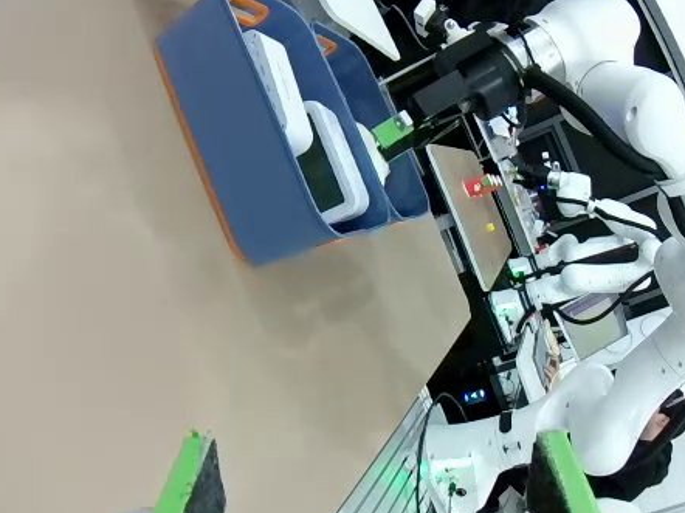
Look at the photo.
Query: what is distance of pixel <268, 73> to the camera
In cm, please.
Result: Close to 52.7 cm.
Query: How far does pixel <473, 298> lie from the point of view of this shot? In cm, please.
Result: Somewhere near 199.3 cm.
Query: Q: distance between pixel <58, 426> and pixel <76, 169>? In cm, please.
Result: The distance is about 18.4 cm.
